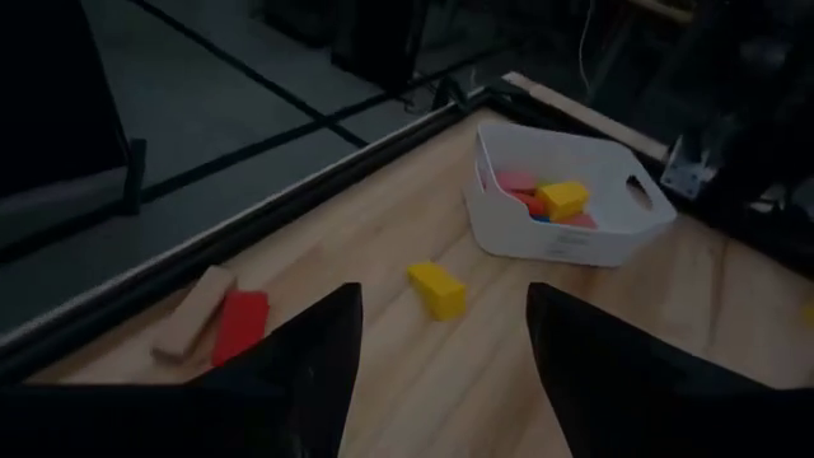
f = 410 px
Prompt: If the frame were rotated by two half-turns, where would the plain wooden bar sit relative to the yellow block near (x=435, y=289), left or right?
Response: left

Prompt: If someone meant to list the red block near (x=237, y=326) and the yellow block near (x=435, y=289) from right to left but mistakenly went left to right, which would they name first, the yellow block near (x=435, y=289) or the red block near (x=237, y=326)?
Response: the red block

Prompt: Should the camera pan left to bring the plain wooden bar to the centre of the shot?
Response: yes

